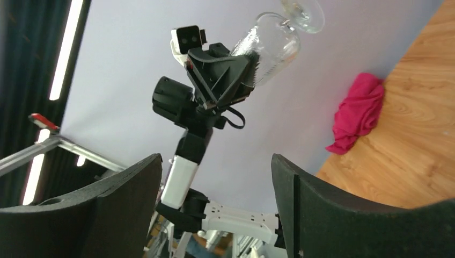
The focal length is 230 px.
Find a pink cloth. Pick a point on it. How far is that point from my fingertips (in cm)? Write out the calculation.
Where the fingertips would meet: pixel (216, 158), depth ≈ 14.9 cm
Pink cloth: pixel (359, 108), depth ≈ 69.2 cm
Forward = object depth - fingertip depth = 69.2 - 14.9 = 54.3 cm
Right of the fingertips ≈ 41.0 cm
Down from the fingertips ≈ -7.7 cm
Total distance = √(forward² + right² + down²) = √(54.3² + 41.0² + (-7.7)²) = 68.5 cm
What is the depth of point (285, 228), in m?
0.11
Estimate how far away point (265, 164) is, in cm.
89.1
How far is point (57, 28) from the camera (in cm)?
210.9
